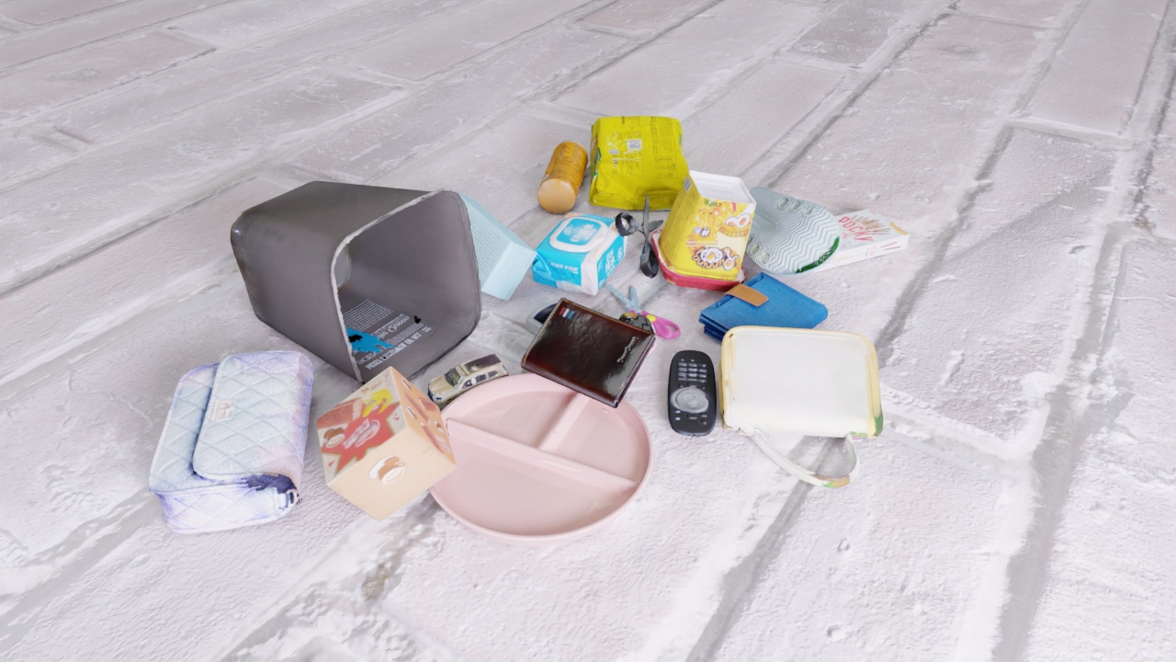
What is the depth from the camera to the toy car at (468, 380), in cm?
92.8
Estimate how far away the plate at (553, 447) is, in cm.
84.2
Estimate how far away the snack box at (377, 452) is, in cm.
79.6
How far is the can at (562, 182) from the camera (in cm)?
129.3
